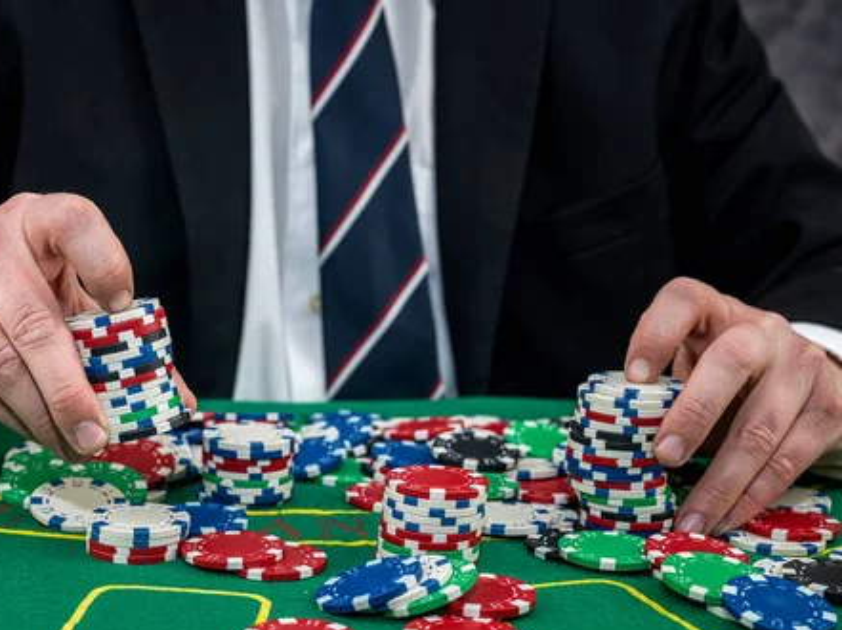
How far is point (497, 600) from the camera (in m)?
0.612
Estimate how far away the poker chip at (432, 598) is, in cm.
60.1
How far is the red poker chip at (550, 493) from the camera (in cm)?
76.6
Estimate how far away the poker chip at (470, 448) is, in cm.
79.9
